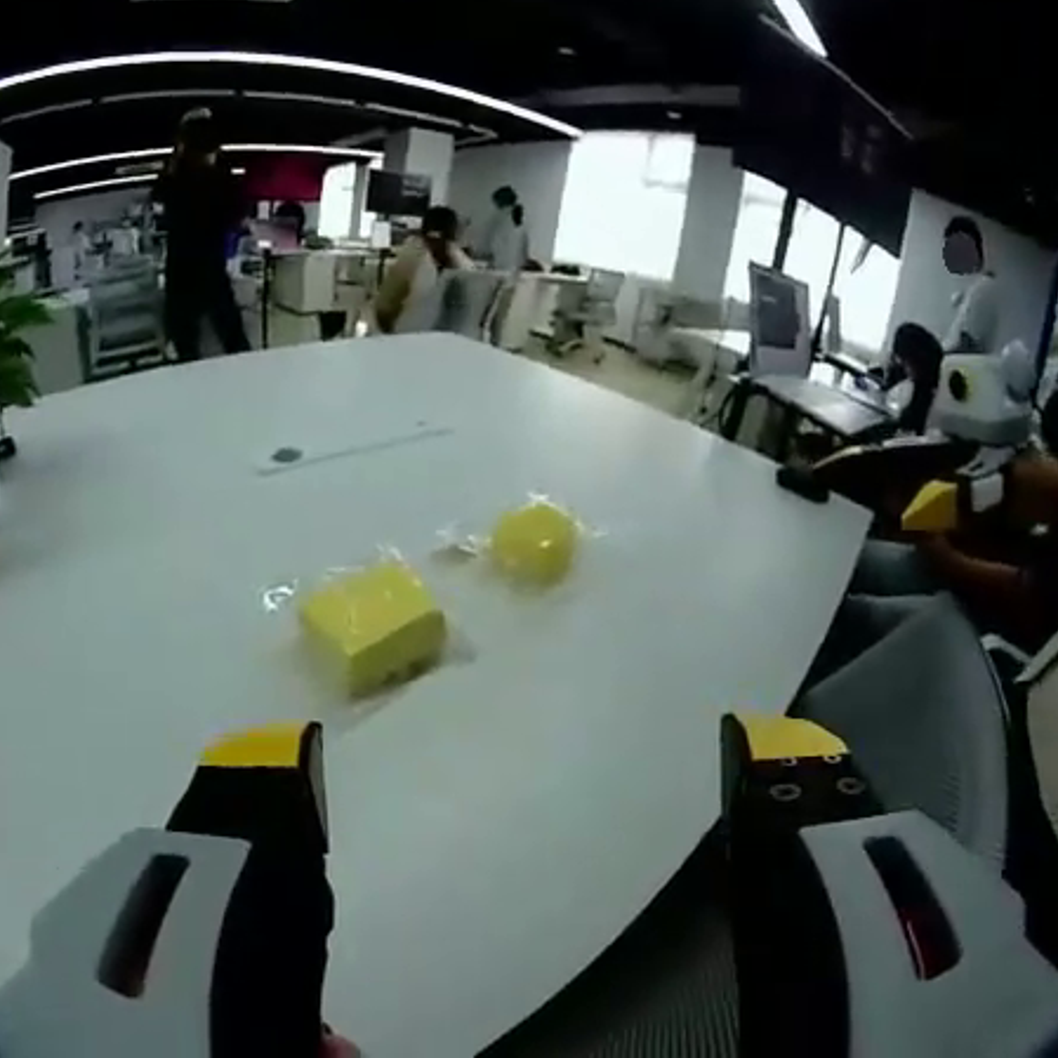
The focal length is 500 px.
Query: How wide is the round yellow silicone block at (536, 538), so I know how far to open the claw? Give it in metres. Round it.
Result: Around 0.08 metres.
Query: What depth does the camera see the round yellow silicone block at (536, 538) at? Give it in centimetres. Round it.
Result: Around 45 centimetres.
